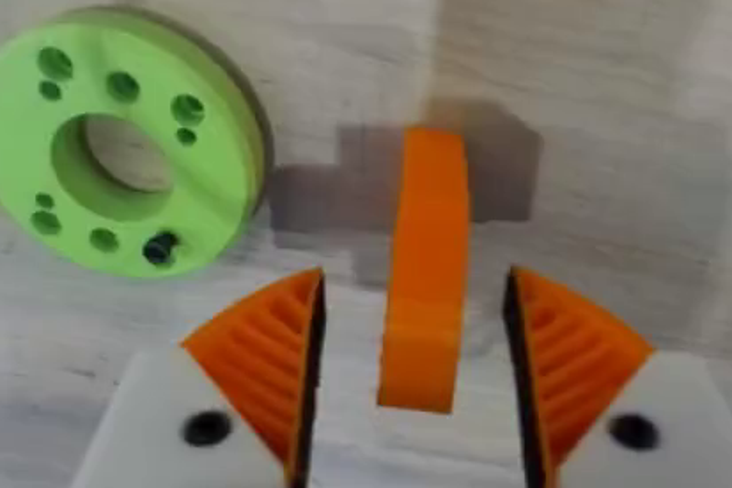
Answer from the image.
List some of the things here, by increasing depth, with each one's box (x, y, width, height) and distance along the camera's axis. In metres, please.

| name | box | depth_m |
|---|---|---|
| orange rectangular block | [378, 128, 92, 285] | 0.167 |
| black screw | [142, 231, 37, 35] | 0.216 |

